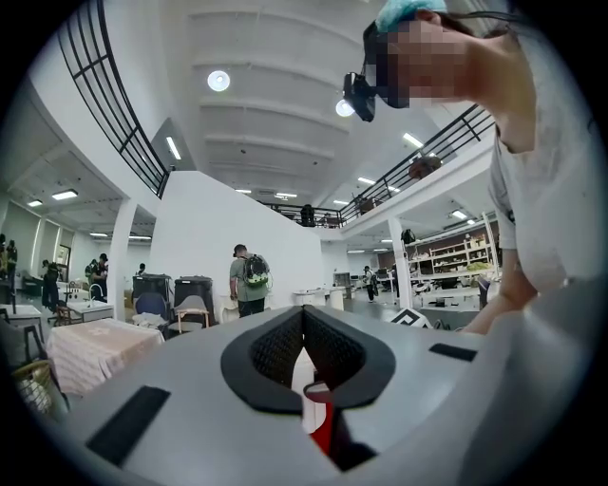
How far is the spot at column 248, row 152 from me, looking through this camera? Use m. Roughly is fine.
4.26 metres

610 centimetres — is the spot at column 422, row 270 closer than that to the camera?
Yes

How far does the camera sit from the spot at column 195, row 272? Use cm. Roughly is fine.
222 centimetres

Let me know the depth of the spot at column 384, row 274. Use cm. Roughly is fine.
584 centimetres

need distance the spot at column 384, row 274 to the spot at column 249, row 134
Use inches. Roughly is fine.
295 inches

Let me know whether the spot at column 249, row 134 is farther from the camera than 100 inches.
Yes

